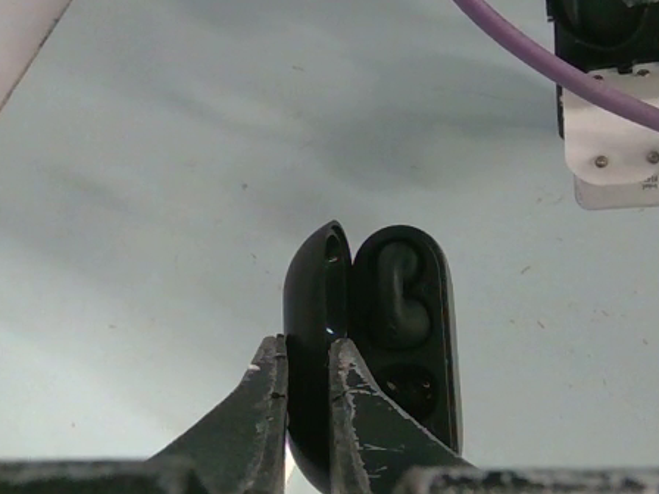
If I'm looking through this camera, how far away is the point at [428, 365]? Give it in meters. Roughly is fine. 0.15
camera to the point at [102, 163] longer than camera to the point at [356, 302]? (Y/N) Y.
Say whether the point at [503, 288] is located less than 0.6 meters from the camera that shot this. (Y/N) Y.
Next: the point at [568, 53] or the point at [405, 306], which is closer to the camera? point at [405, 306]
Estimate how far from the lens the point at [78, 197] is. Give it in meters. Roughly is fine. 0.51
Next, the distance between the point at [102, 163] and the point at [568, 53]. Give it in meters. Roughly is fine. 0.36
